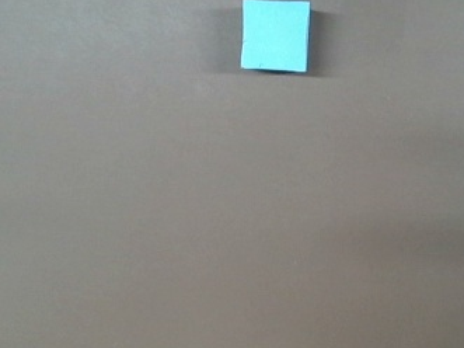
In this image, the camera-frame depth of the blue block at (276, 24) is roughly 48cm.
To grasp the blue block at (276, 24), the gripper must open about 6cm.
